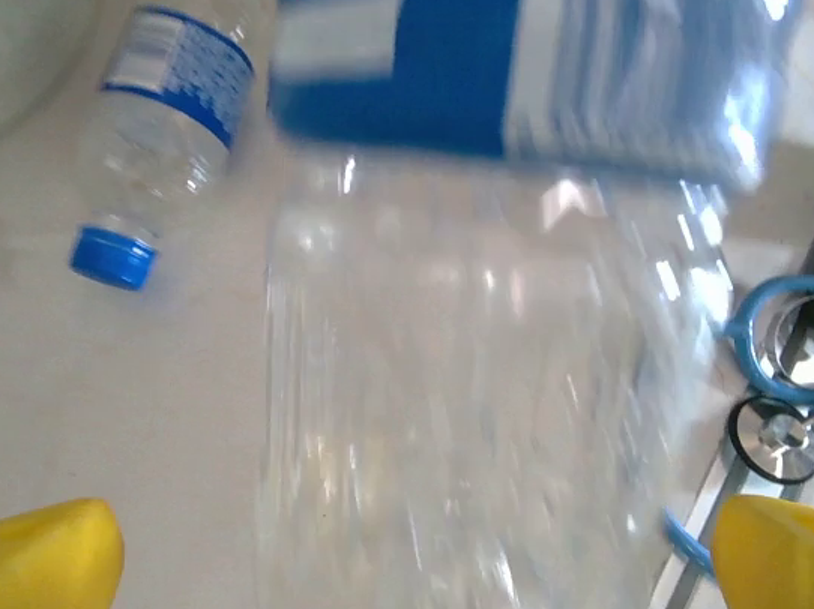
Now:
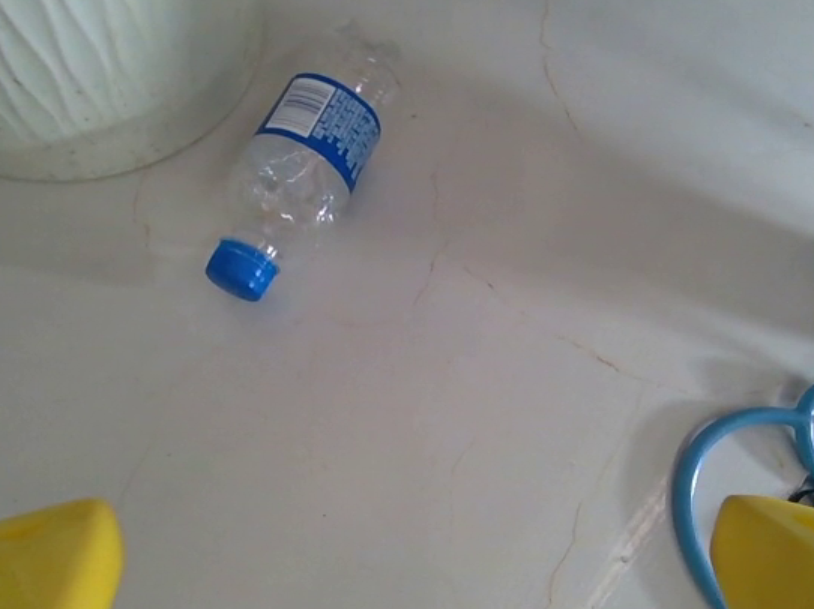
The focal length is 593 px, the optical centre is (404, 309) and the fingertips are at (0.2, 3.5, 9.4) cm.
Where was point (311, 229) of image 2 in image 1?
[187, 199]
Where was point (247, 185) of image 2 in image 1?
[98, 160]
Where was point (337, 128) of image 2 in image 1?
[194, 74]
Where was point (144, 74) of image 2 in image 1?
out of view
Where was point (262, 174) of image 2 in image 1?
[113, 145]
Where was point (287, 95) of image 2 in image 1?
[128, 37]
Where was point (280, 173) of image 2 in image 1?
[134, 140]
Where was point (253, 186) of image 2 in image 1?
[106, 161]
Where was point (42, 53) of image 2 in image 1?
out of view
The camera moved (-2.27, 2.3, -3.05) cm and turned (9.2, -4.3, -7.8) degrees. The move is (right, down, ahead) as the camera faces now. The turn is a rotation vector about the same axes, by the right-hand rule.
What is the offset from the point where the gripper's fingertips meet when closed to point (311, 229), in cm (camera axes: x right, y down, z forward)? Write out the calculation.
Same point in image 1: (187, 199)
Lens distortion: small
Corrected for the turn = (187, 199) rotated by (-9.2, 4.3, 7.8) degrees = (250, 272)
Shift in x = 250 - 311 = -61 px
Pixels from centre = 250 - 404 = -154 px
Depth = (focal length · move right - pixels from centre · move ahead) / shift = (593 · (-2.27) - (-154) · (-3.05)) / (-61) = (-1346.11 - 469.7) / (-61) = -1815.81 / (-61) = 29.8 cm
Right of the camera = (x - centre x) · depth / focal length = (311 - 404) · 29.8 / 593 = -4.7 cm
Down from the camera = (y - centre y) · depth / focal length = (229 - 309) · 29.8 / 593 = -4.0 cm
From the fingertips = (right, down, depth) - fingertips = (-4.7, -4.0, 29.8) - (0.2, 3.5, 9.4) = (-4.9, -7.5, 20.4) cm
Between the fingers? no
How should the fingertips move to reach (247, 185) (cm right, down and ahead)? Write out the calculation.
Same point in image 1: (98, 160)
Lens distortion: small
Corrected for the turn = (98, 160) rotated by (-9.2, 4.3, 7.8) degrees = (176, 227)
Shift in x = 176 - 247 = -71 px
Pixels from centre = 176 - 404 = -228 px
Depth = (focal length · move right - pixels from centre · move ahead) / shift = (593 · (-2.27) - (-228) · (-3.05)) / (-71) = (-1346.11 - 695.4) / (-71) = -2041.51 / (-71) = 28.8 cm
Right of the camera = (x - centre x) · depth / focal length = (247 - 404) · 28.8 / 593 = -7.6 cm
Down from the camera = (y - centre y) · depth / focal length = (185 - 309) · 28.8 / 593 = -6.0 cm
From the fingertips = (right, down, depth) - fingertips = (-7.6, -6.0, 28.8) - (0.2, 3.5, 9.4) = (-7.8, -9.5, 19.4) cm
Between the fingers? no
